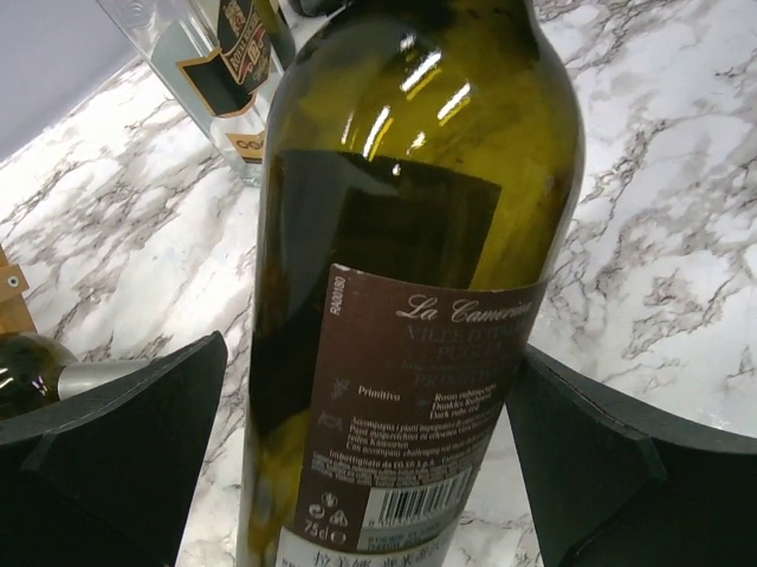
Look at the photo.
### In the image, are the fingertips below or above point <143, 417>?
above

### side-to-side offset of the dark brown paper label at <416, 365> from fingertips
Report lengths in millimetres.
right by 14

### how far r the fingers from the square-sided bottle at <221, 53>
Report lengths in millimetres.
232

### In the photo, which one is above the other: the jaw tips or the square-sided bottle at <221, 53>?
the square-sided bottle at <221, 53>

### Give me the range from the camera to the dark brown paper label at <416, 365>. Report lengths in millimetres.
97

